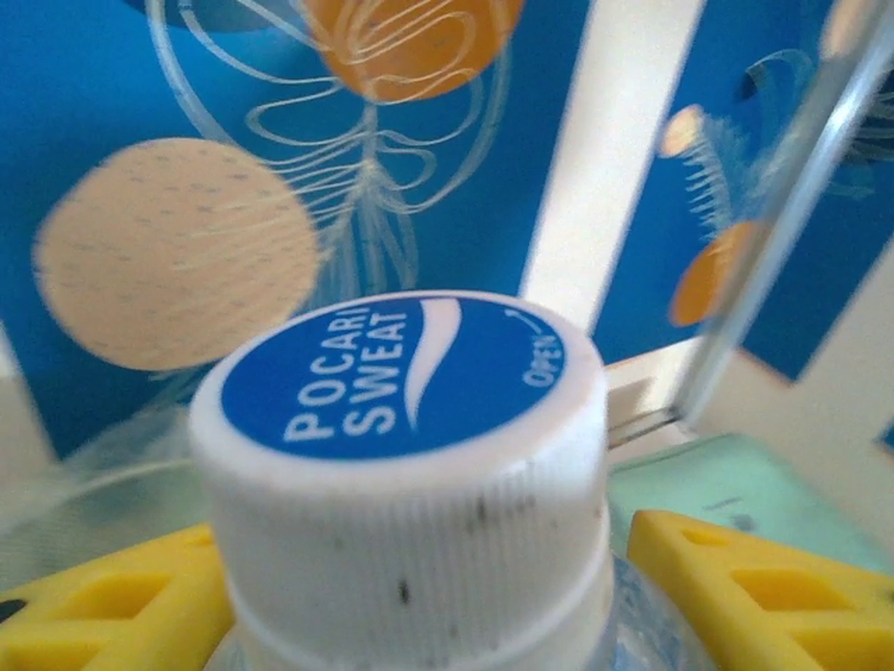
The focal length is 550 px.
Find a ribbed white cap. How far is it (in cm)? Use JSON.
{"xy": [429, 538], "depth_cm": 5.2}
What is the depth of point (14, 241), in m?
0.305
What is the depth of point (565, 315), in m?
0.621
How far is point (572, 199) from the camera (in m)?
0.522
